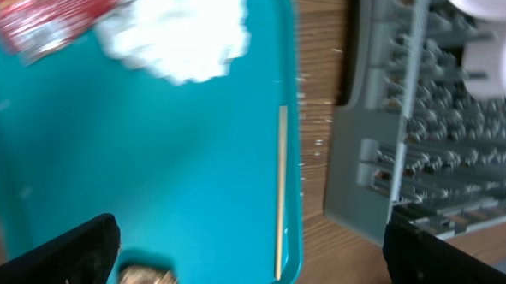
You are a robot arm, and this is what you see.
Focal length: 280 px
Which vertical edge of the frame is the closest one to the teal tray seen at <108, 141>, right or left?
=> left
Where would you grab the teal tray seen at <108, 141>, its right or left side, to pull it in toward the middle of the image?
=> right
